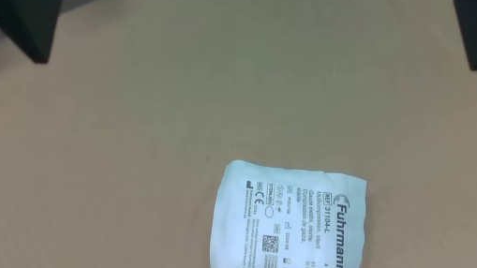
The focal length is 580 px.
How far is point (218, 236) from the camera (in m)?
0.308
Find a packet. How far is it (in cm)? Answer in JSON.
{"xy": [290, 227], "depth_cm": 31.0}
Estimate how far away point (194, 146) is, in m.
0.364
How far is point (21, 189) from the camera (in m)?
0.345
